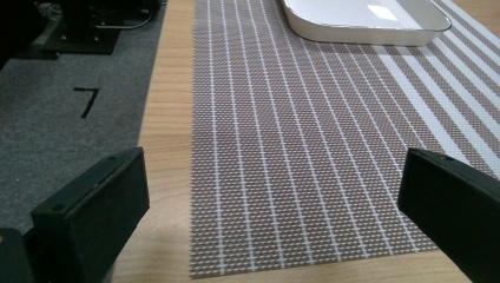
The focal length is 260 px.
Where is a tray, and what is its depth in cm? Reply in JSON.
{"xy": [408, 21], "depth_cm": 25.7}
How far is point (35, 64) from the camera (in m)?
1.091
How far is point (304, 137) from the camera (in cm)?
15.2
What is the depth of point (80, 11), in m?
1.165
